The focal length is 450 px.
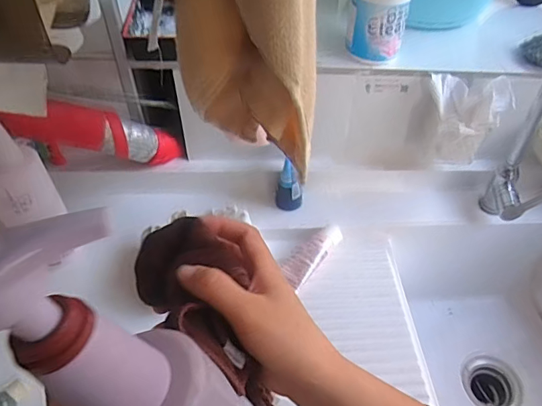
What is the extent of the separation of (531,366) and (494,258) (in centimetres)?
20.9

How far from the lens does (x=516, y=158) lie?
0.706 metres

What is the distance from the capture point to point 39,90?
375 mm

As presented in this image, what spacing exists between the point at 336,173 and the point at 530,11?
1.688 feet

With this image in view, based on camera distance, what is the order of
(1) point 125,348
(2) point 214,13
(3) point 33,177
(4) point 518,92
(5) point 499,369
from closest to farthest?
1. (1) point 125,348
2. (2) point 214,13
3. (3) point 33,177
4. (4) point 518,92
5. (5) point 499,369

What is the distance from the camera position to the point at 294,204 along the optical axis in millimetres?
769

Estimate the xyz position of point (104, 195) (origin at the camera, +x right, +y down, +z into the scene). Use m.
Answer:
(-0.289, -0.010, 0.835)

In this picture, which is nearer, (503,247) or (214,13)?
(214,13)

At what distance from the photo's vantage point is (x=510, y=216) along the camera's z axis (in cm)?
71.3

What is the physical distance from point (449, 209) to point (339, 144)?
246 mm

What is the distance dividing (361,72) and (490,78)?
0.202 metres

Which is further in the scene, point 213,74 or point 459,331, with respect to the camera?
point 459,331

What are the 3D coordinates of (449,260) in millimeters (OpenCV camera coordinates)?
(353, 113, 852)

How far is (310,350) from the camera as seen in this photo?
0.286 metres

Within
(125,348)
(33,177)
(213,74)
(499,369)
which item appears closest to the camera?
(125,348)

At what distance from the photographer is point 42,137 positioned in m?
0.748

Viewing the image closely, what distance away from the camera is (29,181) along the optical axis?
598mm

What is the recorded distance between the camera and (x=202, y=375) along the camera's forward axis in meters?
0.234

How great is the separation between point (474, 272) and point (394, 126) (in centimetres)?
33.3

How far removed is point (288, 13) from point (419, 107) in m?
0.554

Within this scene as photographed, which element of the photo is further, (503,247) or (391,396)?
(503,247)

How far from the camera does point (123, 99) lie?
29.04 inches

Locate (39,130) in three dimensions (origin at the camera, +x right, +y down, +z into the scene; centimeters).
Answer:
(-34.8, -10.9, 74.1)
